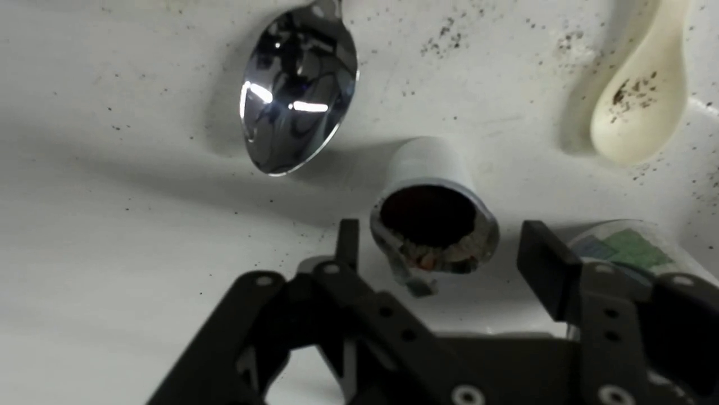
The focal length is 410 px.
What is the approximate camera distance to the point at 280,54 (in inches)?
5.56

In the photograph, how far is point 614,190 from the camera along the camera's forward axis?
0.651 ft

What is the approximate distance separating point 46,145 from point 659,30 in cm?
26.0

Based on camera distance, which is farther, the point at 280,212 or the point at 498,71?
the point at 280,212

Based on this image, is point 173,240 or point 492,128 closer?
point 492,128

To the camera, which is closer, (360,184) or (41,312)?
(360,184)

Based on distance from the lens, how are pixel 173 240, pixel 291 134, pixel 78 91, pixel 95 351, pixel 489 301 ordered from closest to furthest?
pixel 291 134 < pixel 78 91 < pixel 173 240 < pixel 489 301 < pixel 95 351

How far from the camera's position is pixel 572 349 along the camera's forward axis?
90 millimetres

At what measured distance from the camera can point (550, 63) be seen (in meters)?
0.16

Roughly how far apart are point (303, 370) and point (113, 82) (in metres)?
0.22

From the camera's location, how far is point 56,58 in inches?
6.66

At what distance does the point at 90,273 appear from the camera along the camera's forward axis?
0.802 ft

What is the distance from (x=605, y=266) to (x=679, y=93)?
9.2 cm

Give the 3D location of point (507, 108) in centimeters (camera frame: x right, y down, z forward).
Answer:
(6.2, -4.1, 17.6)

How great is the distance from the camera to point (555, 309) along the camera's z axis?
0.14m

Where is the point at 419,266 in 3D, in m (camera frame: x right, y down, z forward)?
(0.022, 0.024, 0.160)

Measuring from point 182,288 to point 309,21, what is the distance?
18.0 centimetres

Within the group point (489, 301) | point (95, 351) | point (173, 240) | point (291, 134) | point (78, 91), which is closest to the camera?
point (291, 134)

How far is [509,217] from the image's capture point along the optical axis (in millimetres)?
210

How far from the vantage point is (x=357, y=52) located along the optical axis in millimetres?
164

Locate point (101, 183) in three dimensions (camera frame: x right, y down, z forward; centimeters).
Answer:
(-13.0, -1.0, 20.5)

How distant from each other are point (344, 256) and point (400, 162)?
0.06 m

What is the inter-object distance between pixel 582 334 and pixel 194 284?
21.9 centimetres
